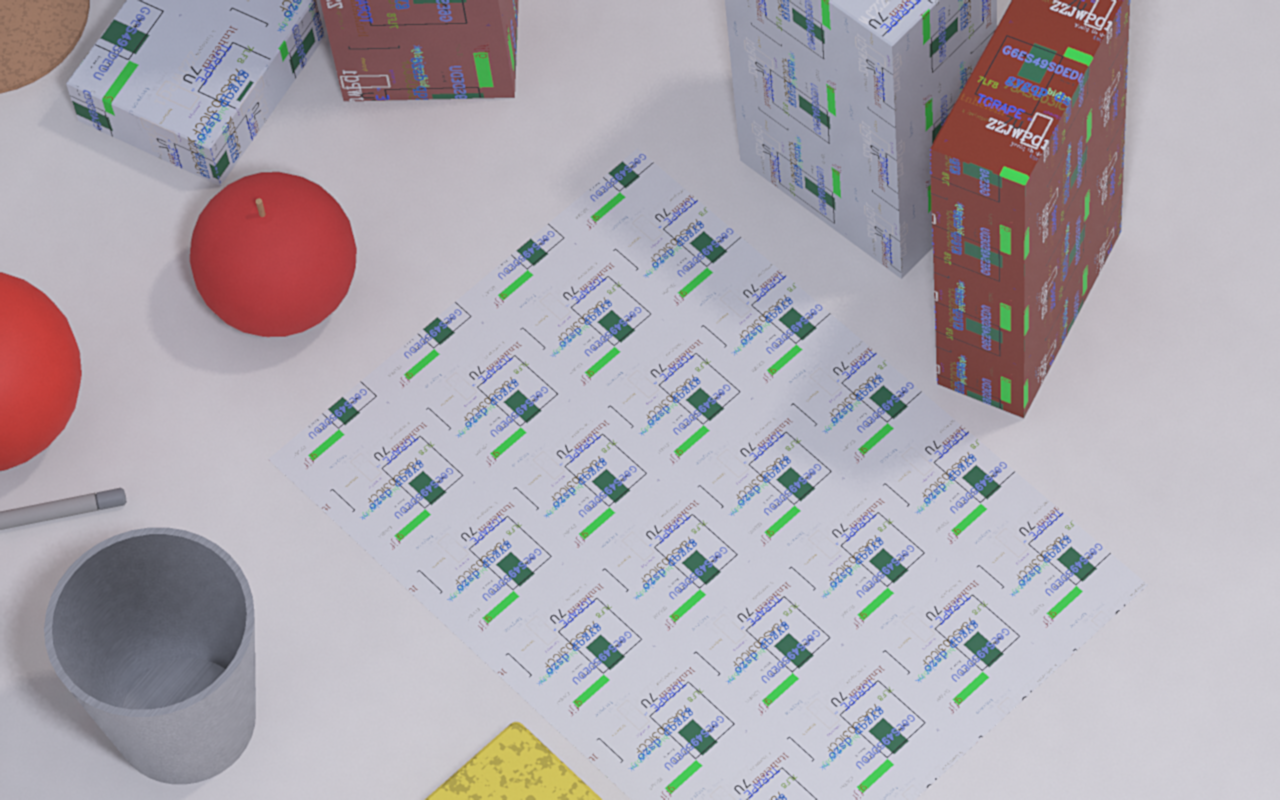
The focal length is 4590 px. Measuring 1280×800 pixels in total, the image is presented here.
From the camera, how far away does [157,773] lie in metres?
1.809

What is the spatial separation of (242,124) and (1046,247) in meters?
0.368

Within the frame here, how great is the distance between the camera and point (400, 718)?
182.8cm

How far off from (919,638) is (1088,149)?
0.676 feet

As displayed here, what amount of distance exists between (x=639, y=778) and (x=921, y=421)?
0.194 meters

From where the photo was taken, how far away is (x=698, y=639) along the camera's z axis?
1.835 m

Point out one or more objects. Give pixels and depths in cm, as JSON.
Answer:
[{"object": "box", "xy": [1027, 194], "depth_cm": 172.6}]

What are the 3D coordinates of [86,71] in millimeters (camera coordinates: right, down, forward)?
(-235, -140, 1953)

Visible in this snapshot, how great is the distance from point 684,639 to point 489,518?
0.098 m

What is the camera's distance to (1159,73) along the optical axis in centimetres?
195.1

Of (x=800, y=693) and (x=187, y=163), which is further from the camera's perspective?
(x=187, y=163)

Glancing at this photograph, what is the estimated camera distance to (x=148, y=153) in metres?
1.968

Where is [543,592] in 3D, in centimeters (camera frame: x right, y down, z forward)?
(-3.9, 7.8, 185.0)

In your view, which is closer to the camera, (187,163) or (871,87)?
(871,87)

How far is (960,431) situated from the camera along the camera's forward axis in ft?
6.145

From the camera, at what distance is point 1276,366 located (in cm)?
187.8

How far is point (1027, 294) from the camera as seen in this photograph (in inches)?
70.52
